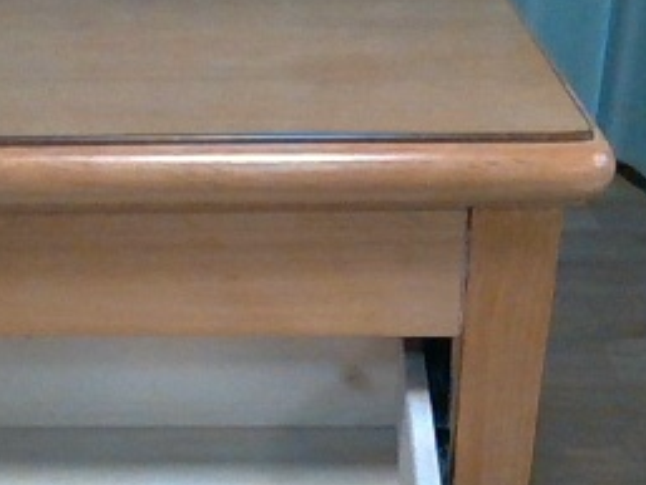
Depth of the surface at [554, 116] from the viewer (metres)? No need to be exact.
Roughly 0.41 m.
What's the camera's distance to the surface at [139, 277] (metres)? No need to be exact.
Roughly 0.42 m.
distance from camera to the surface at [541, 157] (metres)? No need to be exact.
Roughly 0.39 m.
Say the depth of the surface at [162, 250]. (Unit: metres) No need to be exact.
Roughly 0.41 m.
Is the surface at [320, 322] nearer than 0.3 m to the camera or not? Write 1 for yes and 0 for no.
0
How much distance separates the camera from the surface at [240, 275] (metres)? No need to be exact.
Roughly 0.42 m.
